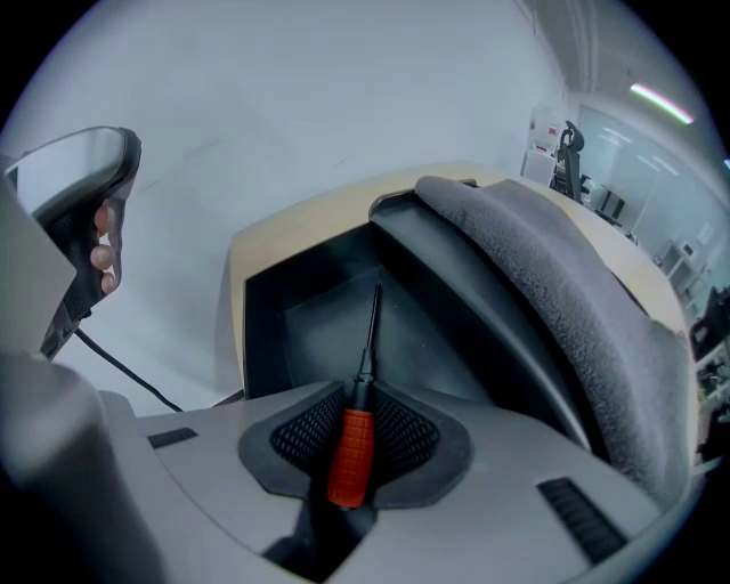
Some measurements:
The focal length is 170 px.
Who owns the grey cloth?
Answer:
The photo can't show who owns the grey cloth.
farther from camera: point <472, 237> or point <321, 319>?
Answer:
Point <321, 319>
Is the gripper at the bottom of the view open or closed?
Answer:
Closed on an object
how much deeper in the frame is the spot at <285, 315> than point <392, 209>
Answer:
Approx. 2.3 centimeters
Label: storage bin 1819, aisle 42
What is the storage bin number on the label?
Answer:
The storage bin number is 1819.
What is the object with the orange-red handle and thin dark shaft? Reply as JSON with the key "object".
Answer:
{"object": "screwdriver"}
I'd like the distance from the camera to the screwdriver at <353, 446>.
Answer:
Approx. 9.0 centimeters
